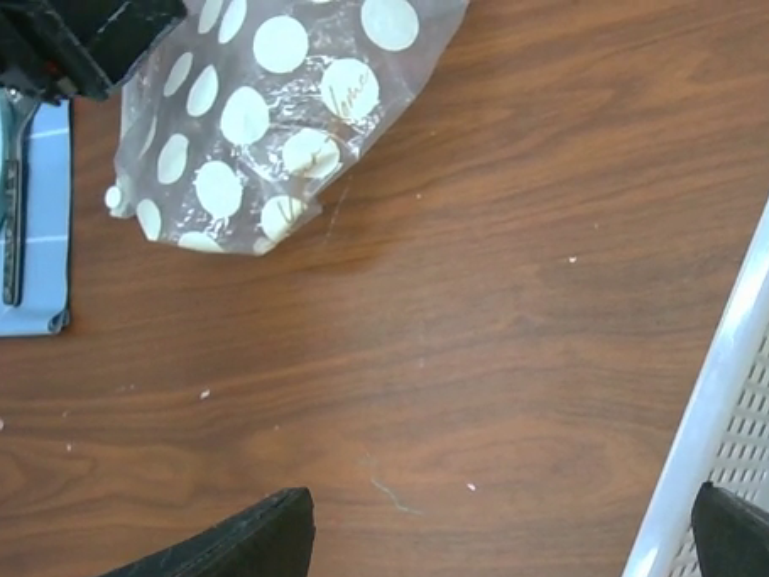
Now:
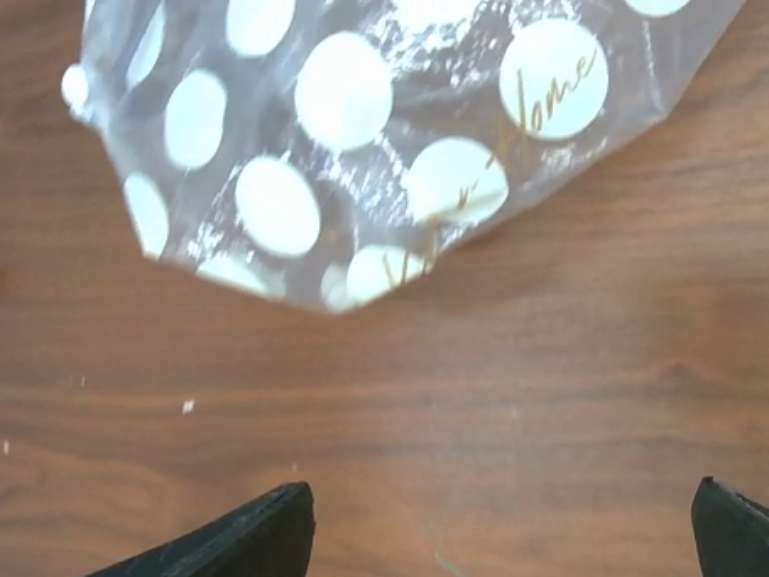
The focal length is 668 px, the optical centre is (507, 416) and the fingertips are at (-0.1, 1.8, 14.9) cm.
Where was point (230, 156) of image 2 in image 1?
[191, 168]
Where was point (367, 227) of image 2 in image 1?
[266, 185]
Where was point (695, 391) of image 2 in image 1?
[530, 331]
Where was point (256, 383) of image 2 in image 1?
[250, 369]
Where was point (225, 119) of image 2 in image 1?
[187, 151]
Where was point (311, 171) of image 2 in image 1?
[233, 161]
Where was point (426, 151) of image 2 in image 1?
[291, 137]
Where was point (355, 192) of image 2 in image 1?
[257, 166]
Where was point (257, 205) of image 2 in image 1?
[207, 191]
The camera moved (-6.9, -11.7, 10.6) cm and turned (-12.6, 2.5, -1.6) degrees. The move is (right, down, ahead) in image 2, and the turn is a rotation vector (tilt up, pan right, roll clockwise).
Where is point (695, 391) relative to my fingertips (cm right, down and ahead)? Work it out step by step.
Match in image 1: (530, 331)
Lens distortion: small
With the camera's turn undone = (530, 331) rotated by (12.6, -2.5, 1.6) degrees = (506, 175)
Disparity in y = 175 − 391 = -216 px
Pixels from centre = 175 − 416 = -241 px
Depth = (focal length × move down − pixels from centre × move ahead) ÷ disparity = (668 × (-11.7) − (-241) × 10.6) ÷ (-216) = (-7815.6 − (-2554.6)) ÷ (-216) = -5261 ÷ (-216) = 24.4 cm
Right of the camera = (x − centre x) × depth ÷ focal length = (695 − 507) × 24.4 ÷ 668 = 6.9 cm
Down from the camera = (y − centre y) × depth ÷ focal length = (391 − 416) × 24.4 ÷ 668 = -0.9 cm
Offset = (right, down, depth) − fingertips = (6.9, -0.9, 24.4) − (-0.1, 1.8, 14.9) = (7.0, -2.7, 9.5) cm
If I closed now, would that point be between the fingertips? no
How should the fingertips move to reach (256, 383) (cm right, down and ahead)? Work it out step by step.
Match in image 1: (250, 369)
Lens distortion: small
With the camera's turn undone = (250, 369) rotated by (12.6, -2.5, 1.6) degrees = (208, 206)
Disparity in y = 206 − 383 = -177 px
Pixels from centre = 206 − 416 = -210 px
Depth = (focal length × move down − pixels from centre × move ahead) ÷ disparity = (668 × (-11.7) − (-210) × 10.6) ÷ (-177) = (-7815.6 − (-2226)) ÷ (-177) = -5589.6 ÷ (-177) = 31.6 cm
Right of the camera = (x − centre x) × depth ÷ focal length = (256 − 507) × 31.6 ÷ 668 = -11.9 cm
Down from the camera = (y − centre y) × depth ÷ focal length = (383 − 416) × 31.6 ÷ 668 = -1.6 cm
Offset = (right, down, depth) − fingertips = (-11.9, -1.6, 31.6) − (-0.1, 1.8, 14.9) = (-11.8, -3.4, 16.7) cm
If I closed now, would that point be between the fingertips? no
